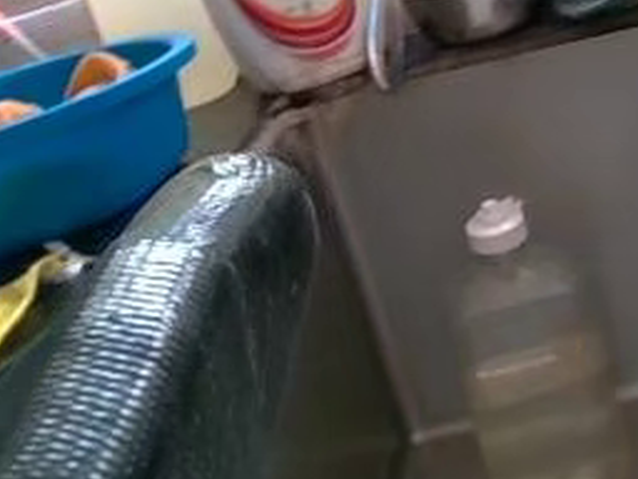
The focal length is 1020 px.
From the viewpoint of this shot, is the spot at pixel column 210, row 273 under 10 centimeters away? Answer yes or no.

Yes

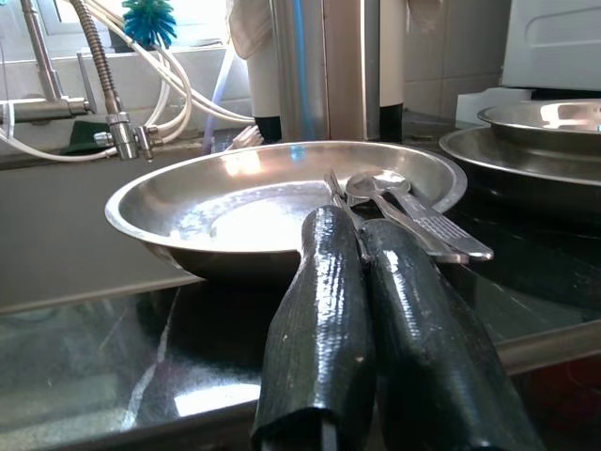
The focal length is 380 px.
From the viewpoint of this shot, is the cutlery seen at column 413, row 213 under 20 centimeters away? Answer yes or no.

Yes

